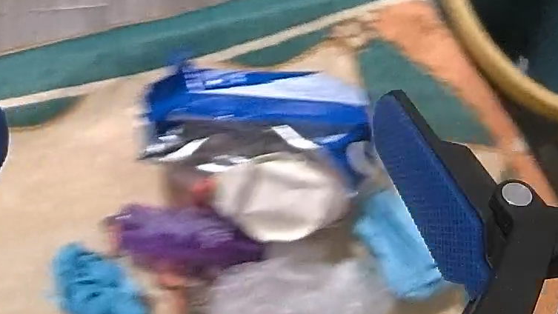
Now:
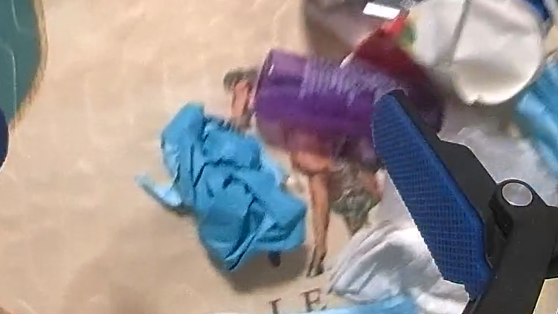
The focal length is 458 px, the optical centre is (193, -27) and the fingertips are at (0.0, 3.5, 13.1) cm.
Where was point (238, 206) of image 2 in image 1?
[95, 312]
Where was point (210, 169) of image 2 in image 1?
[78, 287]
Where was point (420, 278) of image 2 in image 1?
out of view
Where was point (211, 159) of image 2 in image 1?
[80, 280]
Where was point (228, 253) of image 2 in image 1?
out of view
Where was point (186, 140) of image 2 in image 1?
[65, 267]
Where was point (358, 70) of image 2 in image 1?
[194, 216]
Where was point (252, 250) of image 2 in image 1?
out of view
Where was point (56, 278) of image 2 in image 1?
out of view
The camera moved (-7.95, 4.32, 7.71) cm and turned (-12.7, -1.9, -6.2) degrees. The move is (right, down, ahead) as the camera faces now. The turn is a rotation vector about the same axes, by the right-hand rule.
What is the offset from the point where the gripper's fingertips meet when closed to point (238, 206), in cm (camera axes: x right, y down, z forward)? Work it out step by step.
In image 1: (95, 312)
Lens distortion: too large to triangulate
Estimated depth ≈ 15.3 cm
Right of the camera ≈ 1.7 cm
Down from the camera ≈ 8.6 cm
From the fingertips = (right, down, depth) − fingertips = (1.7, 8.6, 15.3) − (0.0, 3.5, 13.1) = (1.7, 5.1, 2.2) cm
Between the fingers? no
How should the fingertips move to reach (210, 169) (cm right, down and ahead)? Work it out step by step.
In image 1: (78, 287)
Lens distortion: too large to triangulate
Estimated depth ≈ 16.5 cm
Right of the camera ≈ 0.7 cm
Down from the camera ≈ 7.6 cm
From the fingertips = (right, down, depth) − fingertips = (0.7, 7.6, 16.5) − (0.0, 3.5, 13.1) = (0.7, 4.1, 3.4) cm
Between the fingers? no
